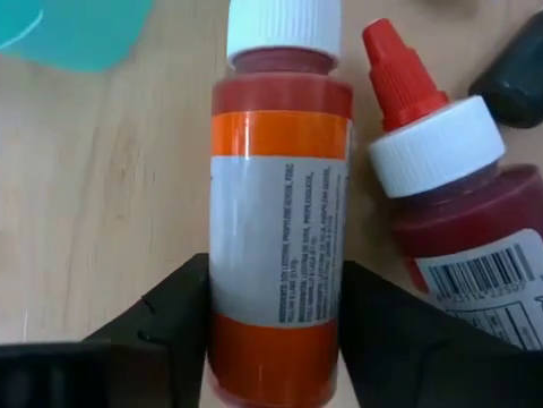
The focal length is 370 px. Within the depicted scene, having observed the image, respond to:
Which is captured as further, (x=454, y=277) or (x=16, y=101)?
(x=16, y=101)

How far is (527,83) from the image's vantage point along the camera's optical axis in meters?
0.090

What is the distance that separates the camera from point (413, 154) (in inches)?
3.19

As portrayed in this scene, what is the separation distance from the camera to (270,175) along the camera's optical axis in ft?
0.246

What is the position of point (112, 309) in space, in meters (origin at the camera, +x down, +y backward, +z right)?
(0.034, -0.114, -0.052)

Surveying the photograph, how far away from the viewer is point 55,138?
4.32 inches

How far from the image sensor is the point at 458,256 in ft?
0.259

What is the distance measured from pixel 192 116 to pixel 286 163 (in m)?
0.046

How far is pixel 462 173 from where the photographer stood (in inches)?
3.08

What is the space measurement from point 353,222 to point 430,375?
5.3 centimetres

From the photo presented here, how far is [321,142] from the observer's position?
0.076 m

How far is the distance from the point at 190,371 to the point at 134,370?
0.036 metres

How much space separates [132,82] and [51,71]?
27mm

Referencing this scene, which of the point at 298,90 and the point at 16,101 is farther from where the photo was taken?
the point at 16,101

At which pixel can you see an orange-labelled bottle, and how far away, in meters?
(278, 227), 0.076 meters

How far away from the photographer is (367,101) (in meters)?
0.107

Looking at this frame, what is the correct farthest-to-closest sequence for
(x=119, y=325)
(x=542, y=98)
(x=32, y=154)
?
(x=32, y=154)
(x=542, y=98)
(x=119, y=325)

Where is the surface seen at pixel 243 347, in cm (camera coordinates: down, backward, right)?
(3.1, -7.9, -0.6)
